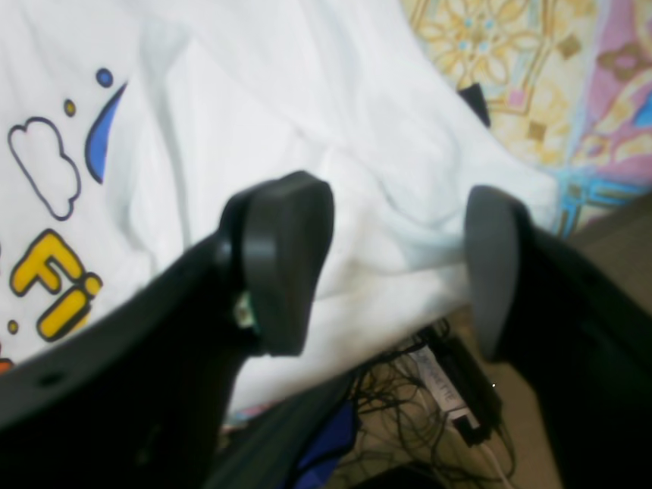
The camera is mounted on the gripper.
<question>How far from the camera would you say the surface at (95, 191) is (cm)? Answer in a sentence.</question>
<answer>The surface at (95, 191) sits about 28.1 centimetres away.</answer>
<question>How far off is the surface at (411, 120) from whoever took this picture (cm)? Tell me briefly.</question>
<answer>About 18.8 centimetres from the camera.</answer>
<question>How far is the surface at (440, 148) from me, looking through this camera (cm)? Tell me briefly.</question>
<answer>Looks like 18.4 centimetres.</answer>
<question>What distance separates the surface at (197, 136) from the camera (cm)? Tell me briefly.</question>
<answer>Close to 24.0 centimetres.</answer>
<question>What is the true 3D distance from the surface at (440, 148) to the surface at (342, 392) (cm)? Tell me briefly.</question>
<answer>Somewhere around 48.7 centimetres.</answer>
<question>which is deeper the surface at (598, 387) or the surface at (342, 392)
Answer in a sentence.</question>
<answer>The surface at (342, 392) is further.</answer>
